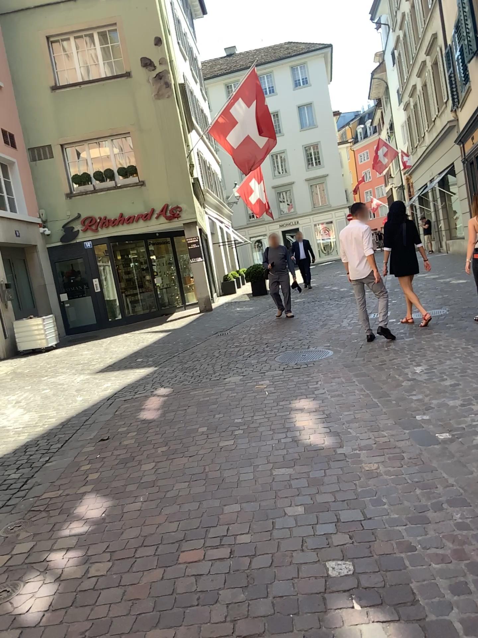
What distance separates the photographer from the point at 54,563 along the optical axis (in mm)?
2662

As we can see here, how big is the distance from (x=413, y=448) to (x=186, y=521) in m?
1.47

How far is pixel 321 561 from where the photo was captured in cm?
229

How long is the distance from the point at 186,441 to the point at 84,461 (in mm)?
798

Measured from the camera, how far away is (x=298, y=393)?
482cm

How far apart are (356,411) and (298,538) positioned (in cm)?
179

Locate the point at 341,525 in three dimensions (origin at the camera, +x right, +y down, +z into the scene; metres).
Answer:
(0.48, 1.00, 2.55)

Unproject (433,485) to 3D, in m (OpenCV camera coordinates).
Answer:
(1.02, 0.89, 2.80)

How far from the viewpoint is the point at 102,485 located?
11.6 feet

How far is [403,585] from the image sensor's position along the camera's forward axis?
2.06 m

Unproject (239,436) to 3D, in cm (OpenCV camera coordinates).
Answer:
(-1, 90, 402)

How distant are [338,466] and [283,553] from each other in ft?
3.09

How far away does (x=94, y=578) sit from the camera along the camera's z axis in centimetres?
245

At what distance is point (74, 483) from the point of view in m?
3.68

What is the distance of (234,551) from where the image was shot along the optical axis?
2.48m

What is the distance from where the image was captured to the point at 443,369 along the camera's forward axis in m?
4.84
